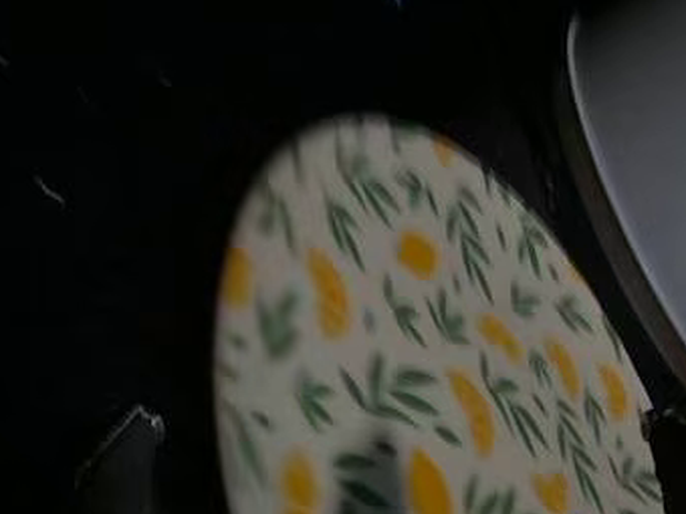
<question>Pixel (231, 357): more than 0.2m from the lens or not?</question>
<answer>No</answer>
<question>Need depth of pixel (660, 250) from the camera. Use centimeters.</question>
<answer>32cm</answer>
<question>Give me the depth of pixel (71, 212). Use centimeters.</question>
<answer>14cm</answer>
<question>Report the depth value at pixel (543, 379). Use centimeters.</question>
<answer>24cm</answer>
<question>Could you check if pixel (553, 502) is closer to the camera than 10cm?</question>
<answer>No</answer>
